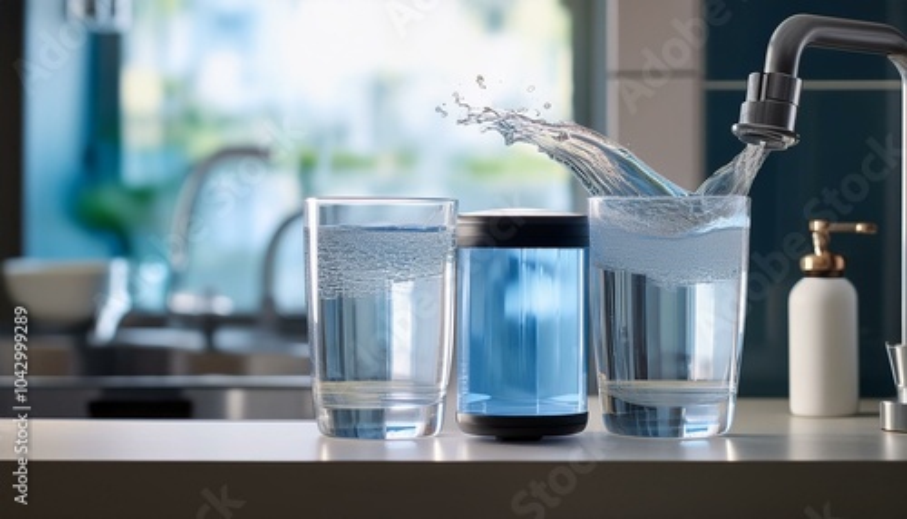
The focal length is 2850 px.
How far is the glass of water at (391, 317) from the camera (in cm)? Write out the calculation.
Edge pixels: (382, 197), (382, 438)
Real size ≈ 12.6 cm
Apparent size = 438 − 197 = 241 px
Distance = focal length × real size / apparent size = 2850 × 12.6 / 241 = 149.0 cm
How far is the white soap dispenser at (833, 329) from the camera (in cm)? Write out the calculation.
Edge pixels: (837, 221), (815, 417)
Real size ≈ 11.6 cm
Apparent size = √((837 − 815)² + (417 − 221)²) = 197 px
Distance = focal length × real size / apparent size = 2850 × 11.6 / 197 = 167.8 cm
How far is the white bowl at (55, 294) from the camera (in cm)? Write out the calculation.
Edge pixels: (3, 282), (105, 283)
Real size ≈ 8.5 cm
Apparent size = √((105 − 3)² + (283 − 282)²) = 102 px
Distance = focal length × real size / apparent size = 2850 × 8.5 / 102 = 237.5 cm
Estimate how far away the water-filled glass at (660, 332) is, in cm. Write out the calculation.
Edge pixels: (669, 197), (669, 438)
Real size ≈ 12.7 cm
Apparent size = 438 − 197 = 241 px
Distance = focal length × real size / apparent size = 2850 × 12.7 / 241 = 150.2 cm
